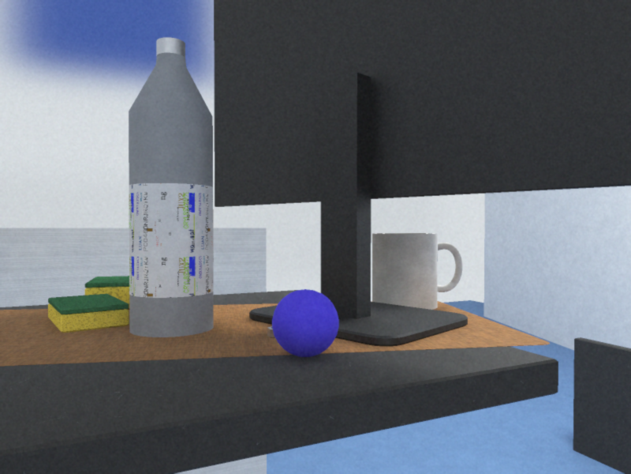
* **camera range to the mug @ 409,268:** 650 mm.
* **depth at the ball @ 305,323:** 394 mm.
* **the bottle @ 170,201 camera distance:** 494 mm.
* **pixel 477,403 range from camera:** 375 mm.
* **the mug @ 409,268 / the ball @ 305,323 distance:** 290 mm.
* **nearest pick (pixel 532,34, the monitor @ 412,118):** Pixel 532,34.
